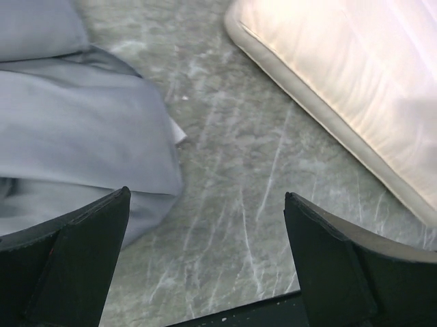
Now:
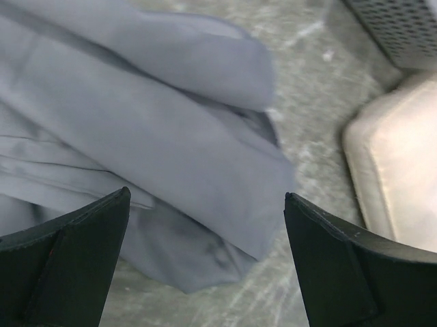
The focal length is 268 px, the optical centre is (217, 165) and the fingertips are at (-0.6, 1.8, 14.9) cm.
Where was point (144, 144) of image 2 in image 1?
out of view
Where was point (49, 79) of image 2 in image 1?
out of view
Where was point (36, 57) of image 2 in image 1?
out of view
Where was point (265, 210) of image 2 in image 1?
[147, 143]
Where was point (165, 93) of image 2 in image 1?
out of view
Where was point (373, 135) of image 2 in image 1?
[243, 13]
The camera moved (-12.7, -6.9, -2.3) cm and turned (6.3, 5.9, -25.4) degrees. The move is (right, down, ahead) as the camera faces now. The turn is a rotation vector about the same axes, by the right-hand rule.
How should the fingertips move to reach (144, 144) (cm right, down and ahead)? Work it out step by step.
In image 1: out of view, so can't triangulate
Depth by eye ≈ 18.5 cm
Right of the camera = (x − centre x) × depth ÷ focal length = (144 − 217) × 18.5 ÷ 268 = -5.0 cm
Down from the camera = (y − centre y) × depth ÷ focal length = (144 − 165) × 18.5 ÷ 268 = -1.4 cm
Offset = (right, down, depth) − fingertips = (-5.0, -1.4, 18.5) − (-0.6, 1.8, 14.9) = (-4.4, -3.2, 3.6) cm
Between the fingers? no
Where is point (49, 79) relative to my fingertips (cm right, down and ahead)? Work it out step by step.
In image 1: out of view, so can't triangulate
Depth by eye ≈ 15.5 cm
Right of the camera ≈ -9.9 cm
Down from the camera ≈ -5.0 cm
Offset = (right, down, depth) − fingertips = (-9.9, -5.0, 15.5) − (-0.6, 1.8, 14.9) = (-9.3, -6.8, 0.6) cm
Between the fingers? no
